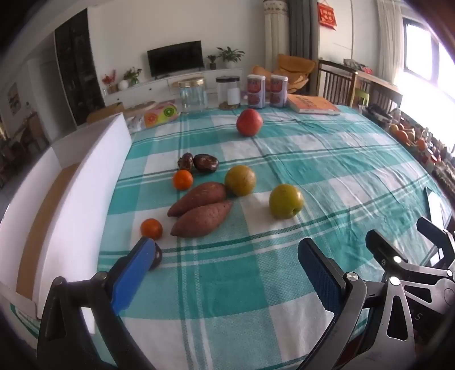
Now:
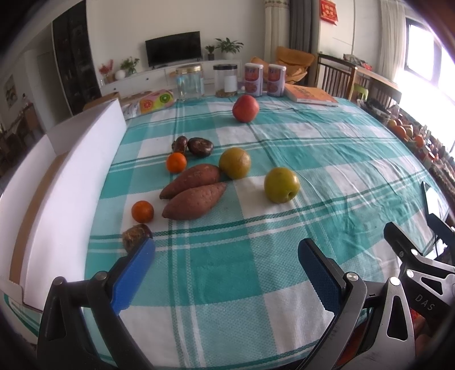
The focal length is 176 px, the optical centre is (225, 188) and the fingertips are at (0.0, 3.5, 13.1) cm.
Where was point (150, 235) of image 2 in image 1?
[159, 252]
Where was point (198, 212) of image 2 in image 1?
[205, 230]
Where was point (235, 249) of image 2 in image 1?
[242, 264]
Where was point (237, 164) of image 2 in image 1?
[242, 181]
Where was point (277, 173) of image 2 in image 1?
[282, 191]
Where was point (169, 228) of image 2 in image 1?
[178, 245]
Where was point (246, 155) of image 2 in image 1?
[251, 173]
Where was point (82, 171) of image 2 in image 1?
[90, 189]
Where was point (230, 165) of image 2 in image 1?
[236, 183]
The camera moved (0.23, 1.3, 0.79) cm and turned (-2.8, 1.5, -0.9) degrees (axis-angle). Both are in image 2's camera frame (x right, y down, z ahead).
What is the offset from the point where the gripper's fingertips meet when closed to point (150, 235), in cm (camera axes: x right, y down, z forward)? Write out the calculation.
Same point in image 1: (159, 252)
Lens distortion: too large to triangulate
Estimated depth ≈ 19.7 cm
Right of the camera ≈ -9.2 cm
Down from the camera ≈ 5.7 cm
Offset = (right, down, depth) − fingertips = (-9.2, 5.7, 19.7) − (0.0, 3.5, 13.1) = (-9.2, 2.2, 6.6) cm
If I closed now, would that point be between the fingertips? no
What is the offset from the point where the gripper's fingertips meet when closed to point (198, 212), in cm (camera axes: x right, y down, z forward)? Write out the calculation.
Same point in image 1: (205, 230)
Lens distortion: small
Corrected for the turn = (205, 230) rotated by (2.8, -1.5, 0.9) degrees = (200, 221)
Shift in y = 221 − 212 = 9 px, too small to triangulate
Estimated depth ≈ 21.2 cm
Right of the camera = (x − centre x) × depth / focal length = (198 − 225) × 21.2 / 176 = -3.3 cm
Down from the camera = (y − centre y) × depth / focal length = (212 − 188) × 21.2 / 176 = 2.9 cm
Offset = (right, down, depth) − fingertips = (-3.3, 2.9, 21.2) − (0.0, 3.5, 13.1) = (-3.3, -0.6, 8.1) cm
If I closed now, would that point be between the fingertips? no
